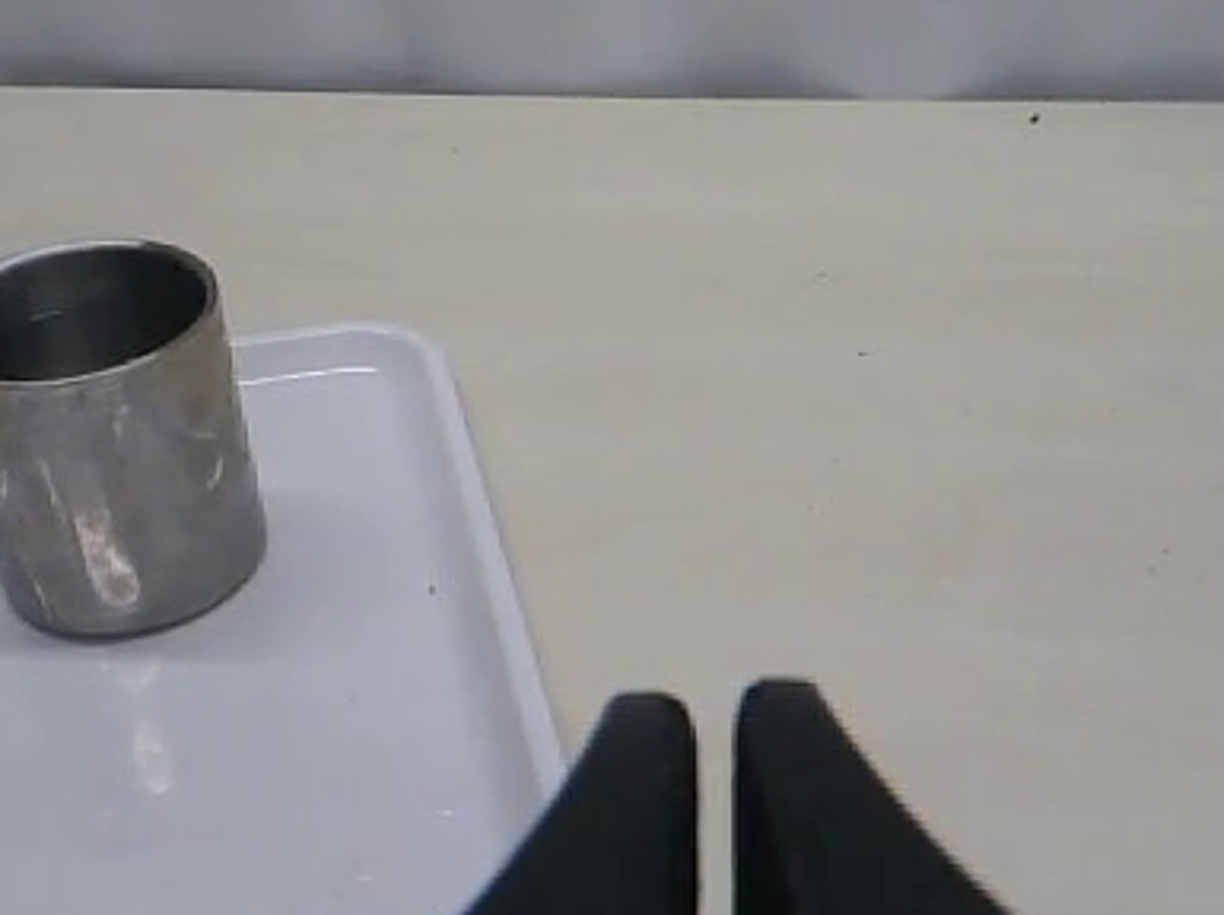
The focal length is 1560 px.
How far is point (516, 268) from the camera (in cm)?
58.1
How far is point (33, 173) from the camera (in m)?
0.641
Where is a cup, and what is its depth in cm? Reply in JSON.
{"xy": [71, 427], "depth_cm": 37.7}
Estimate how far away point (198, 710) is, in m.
0.399
